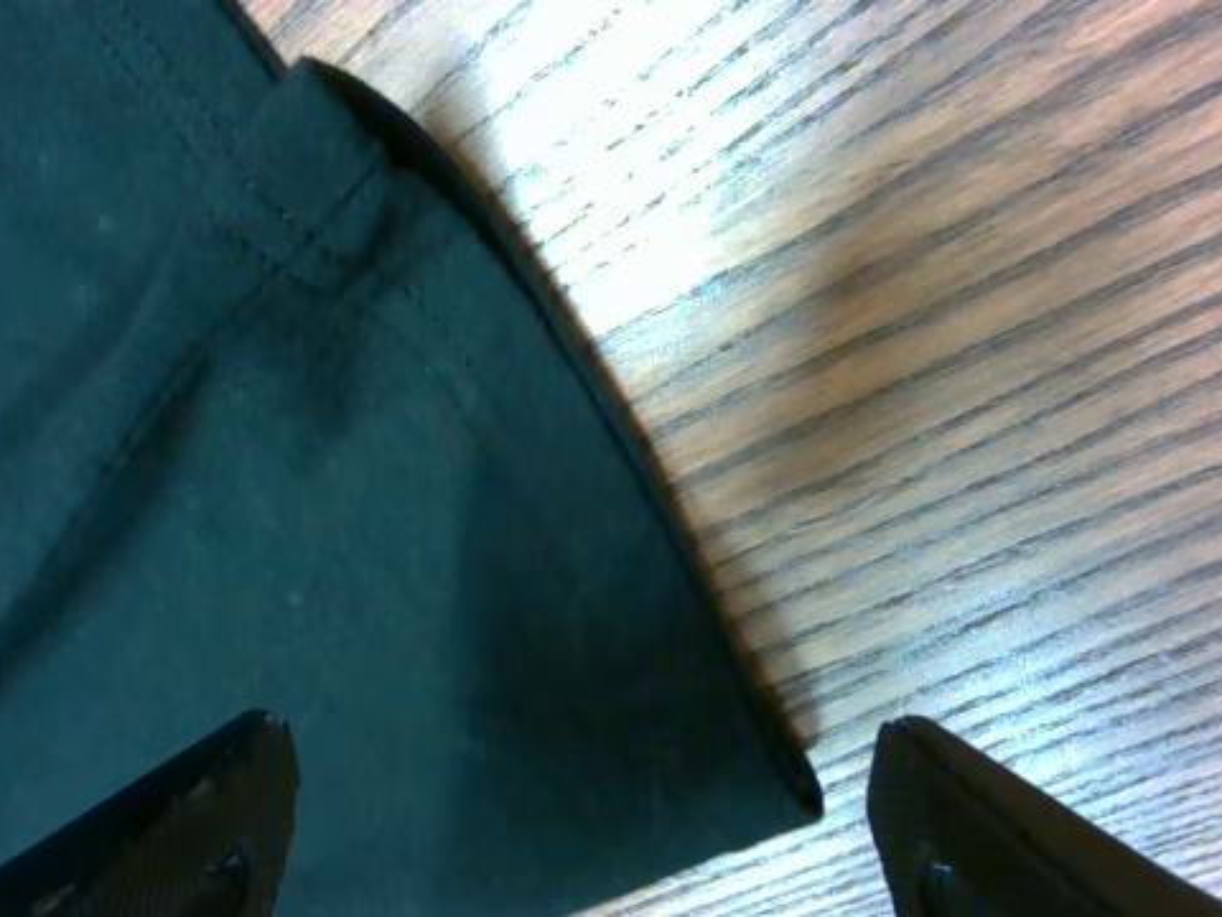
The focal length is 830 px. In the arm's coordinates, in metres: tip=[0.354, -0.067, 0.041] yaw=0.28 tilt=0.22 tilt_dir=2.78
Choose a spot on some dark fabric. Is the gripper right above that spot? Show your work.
Dark fabric: at (212, 469)
Where the gripper would land: (632, 577)
Gap right in the picture ≈ -0.078 m
Gap up in the picture ≈ 0.014 m
Picture right, in the arm's axes = (cos(yaw), sin(yaw)) = (cos(0.28), sin(0.28)) = (0.961, 0.276)
Picture up, in the arm's axes = (-sin(yaw), cos(yaw)) = (-0.276, 0.961)
Move = gap right · picture right + gap up · picture up = -0.078 · (0.961, 0.276) + 0.014 · (-0.276, 0.961) = (-0.079, -0.008) m
New position = tip + move = (0.354, -0.067) + (-0.079, -0.008) = (0.275, -0.075) m
Distance to move = √((-0.079)² + (-0.008)²) = 0.079 m
Lined up (within 0.02 m)? 0.079 ≥ 0.02, so no
